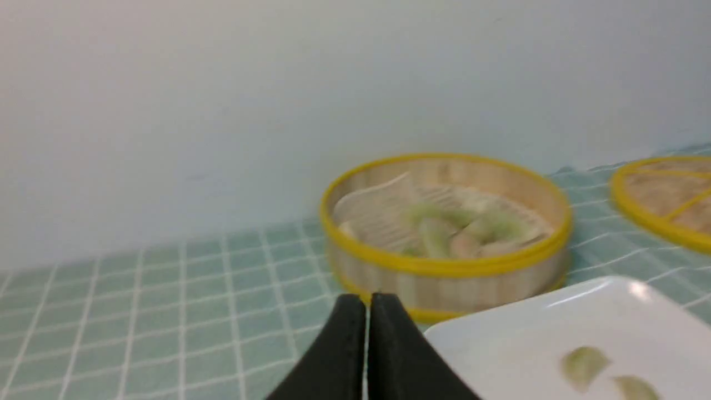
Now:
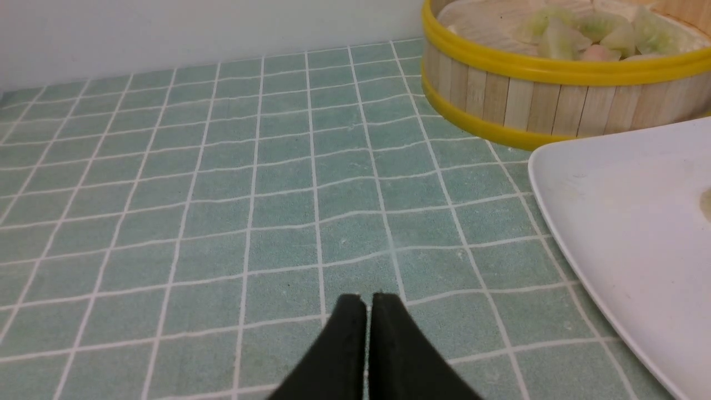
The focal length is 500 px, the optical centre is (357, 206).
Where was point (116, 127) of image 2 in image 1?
[42, 323]
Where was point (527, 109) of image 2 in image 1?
[414, 292]
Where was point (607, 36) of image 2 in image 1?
[468, 226]
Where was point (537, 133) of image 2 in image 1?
[426, 310]
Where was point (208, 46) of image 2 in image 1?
[133, 235]
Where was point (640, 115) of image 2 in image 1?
[502, 294]
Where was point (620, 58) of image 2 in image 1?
[481, 242]
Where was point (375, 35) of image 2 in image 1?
[286, 217]
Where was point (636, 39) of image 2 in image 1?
[491, 227]
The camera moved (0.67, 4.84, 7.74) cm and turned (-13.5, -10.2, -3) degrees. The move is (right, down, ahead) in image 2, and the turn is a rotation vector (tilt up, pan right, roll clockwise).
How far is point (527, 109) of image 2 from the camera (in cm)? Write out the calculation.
In image 1: (414, 292)
Lens distortion: small
Corrected for the turn = (414, 292) rotated by (13.5, 10.2, 3) degrees = (504, 179)
Shift in y = 179 - 109 = 70 px
Pixels from centre = 179 - 206 = -27 px
Depth = (focal length * move down - pixels from centre * move ahead) / shift = (500 * 4.84 - (-27) * 7.74) / 70 = (2420 - (-208.98)) / 70 = 2628.98 / 70 = 37.6 cm
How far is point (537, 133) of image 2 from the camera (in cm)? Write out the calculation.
In image 1: (426, 310)
Lens distortion: small
Corrected for the turn = (426, 310) rotated by (13.5, 10.2, 3) degrees = (515, 198)
Shift in y = 198 - 133 = 65 px
Pixels from centre = 198 - 206 = -8 px
Depth = (focal length * move down - pixels from centre * move ahead) / shift = (500 * 4.84 - (-8) * 7.74) / 65 = (2420 - (-61.92)) / 65 = 2481.92 / 65 = 38.2 cm
